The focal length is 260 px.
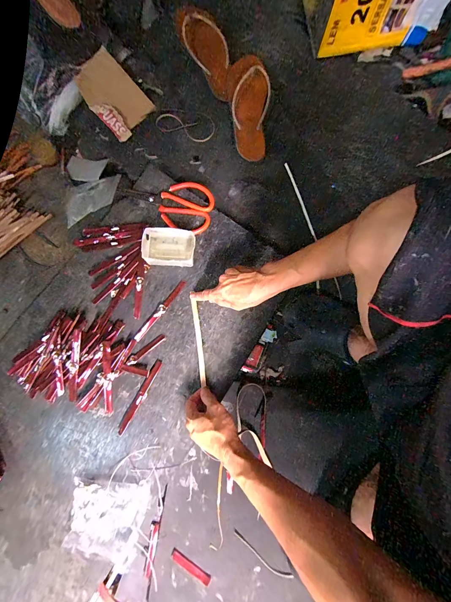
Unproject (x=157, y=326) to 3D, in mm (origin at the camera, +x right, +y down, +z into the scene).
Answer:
(-141, 52, 549)

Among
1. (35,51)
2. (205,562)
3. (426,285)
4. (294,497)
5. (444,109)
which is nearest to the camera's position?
(426,285)

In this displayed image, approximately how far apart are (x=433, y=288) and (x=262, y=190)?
19.66 inches

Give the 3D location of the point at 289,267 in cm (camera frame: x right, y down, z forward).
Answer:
(10.6, -5.5, 43.5)

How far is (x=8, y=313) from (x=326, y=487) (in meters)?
0.710

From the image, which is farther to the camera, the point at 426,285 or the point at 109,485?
the point at 109,485

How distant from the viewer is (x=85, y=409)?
515 mm

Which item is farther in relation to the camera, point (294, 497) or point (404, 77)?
point (404, 77)

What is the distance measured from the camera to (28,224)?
1.933 feet

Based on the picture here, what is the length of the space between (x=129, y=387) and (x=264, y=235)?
1.410 ft

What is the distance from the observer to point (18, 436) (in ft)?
1.707

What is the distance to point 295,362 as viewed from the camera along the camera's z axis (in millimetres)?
569

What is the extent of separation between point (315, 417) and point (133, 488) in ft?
1.222

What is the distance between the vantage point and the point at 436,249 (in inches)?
7.78

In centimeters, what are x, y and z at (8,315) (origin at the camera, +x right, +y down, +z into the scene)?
(-45.5, 3.1, 55.2)

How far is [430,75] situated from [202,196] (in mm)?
638

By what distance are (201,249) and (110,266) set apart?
0.194m

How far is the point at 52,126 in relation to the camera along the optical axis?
1.983ft

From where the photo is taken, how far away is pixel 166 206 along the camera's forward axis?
56.7cm

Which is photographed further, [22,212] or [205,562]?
[22,212]

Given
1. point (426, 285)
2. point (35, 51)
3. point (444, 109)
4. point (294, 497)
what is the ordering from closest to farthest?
point (426, 285), point (294, 497), point (35, 51), point (444, 109)

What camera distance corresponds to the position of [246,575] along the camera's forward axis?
18.88 inches

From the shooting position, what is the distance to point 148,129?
24.52 inches
